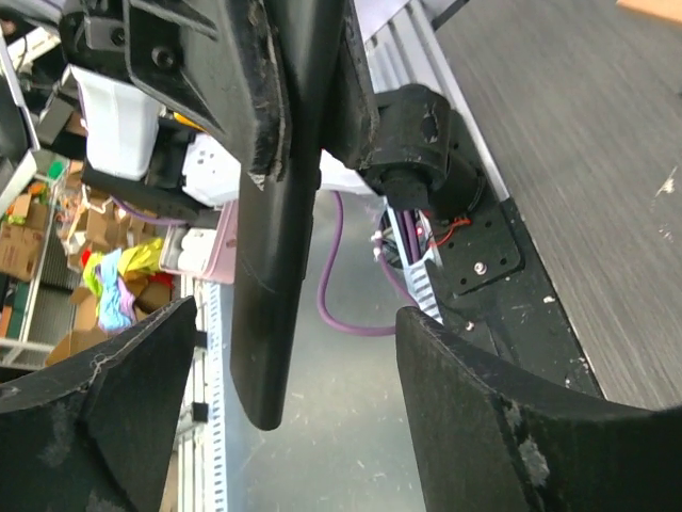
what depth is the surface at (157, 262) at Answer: 253 cm
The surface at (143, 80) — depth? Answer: 14 cm
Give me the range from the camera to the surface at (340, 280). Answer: 56 cm
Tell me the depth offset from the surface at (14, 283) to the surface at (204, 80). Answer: -304 cm
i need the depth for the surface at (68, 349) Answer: 223 cm
